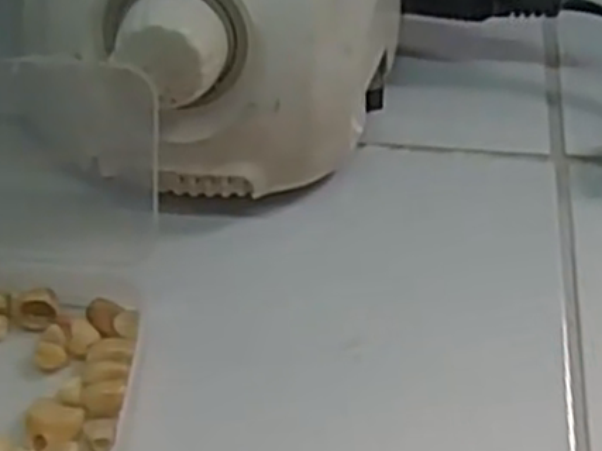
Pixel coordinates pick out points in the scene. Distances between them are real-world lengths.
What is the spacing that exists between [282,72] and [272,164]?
28mm

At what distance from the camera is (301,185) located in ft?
0.96

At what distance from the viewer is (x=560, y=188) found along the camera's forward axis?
0.30 m

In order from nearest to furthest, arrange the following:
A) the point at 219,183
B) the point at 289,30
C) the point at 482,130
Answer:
the point at 289,30, the point at 219,183, the point at 482,130

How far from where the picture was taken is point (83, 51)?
26.4 centimetres

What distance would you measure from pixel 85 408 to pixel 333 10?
0.404 feet

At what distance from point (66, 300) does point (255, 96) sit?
76 mm

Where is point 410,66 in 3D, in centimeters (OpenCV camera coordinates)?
(3.5, -5.2, 32.7)

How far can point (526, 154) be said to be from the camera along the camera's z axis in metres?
0.31

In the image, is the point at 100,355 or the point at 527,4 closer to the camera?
the point at 100,355

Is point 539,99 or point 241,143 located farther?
point 539,99

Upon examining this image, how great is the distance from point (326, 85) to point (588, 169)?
0.291 feet

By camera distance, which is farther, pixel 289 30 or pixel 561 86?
pixel 561 86

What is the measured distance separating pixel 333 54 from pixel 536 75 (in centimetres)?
8.8

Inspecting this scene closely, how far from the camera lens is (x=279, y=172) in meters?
0.28

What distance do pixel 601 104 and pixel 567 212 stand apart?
4.2cm

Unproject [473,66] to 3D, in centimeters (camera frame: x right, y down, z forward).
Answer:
(5.5, -5.1, 32.8)

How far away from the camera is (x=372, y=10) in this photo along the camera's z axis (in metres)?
0.28

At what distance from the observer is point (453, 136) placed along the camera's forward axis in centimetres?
31.1

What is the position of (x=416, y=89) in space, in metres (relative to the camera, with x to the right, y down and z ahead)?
(0.036, -0.043, 0.322)

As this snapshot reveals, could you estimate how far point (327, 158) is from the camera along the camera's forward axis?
0.28m

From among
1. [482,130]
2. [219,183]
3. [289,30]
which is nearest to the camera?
[289,30]

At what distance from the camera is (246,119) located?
10.50 inches
